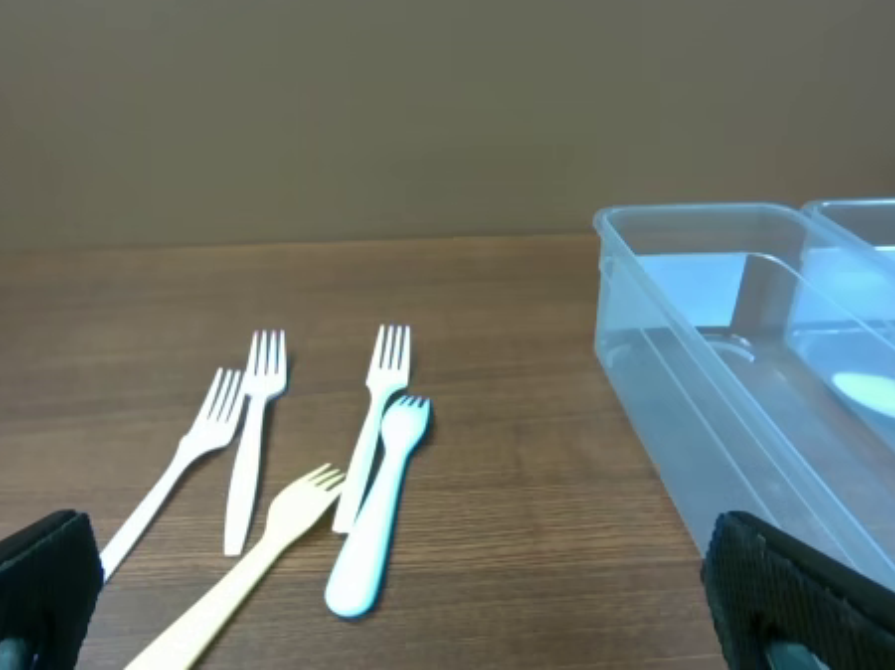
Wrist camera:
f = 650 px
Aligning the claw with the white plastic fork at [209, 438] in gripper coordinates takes 11.5 cm to the left and 15.8 cm down.
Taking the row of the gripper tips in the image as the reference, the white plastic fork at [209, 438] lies above it.
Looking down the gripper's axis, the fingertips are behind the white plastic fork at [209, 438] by 23.5 cm.
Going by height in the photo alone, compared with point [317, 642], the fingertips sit higher.
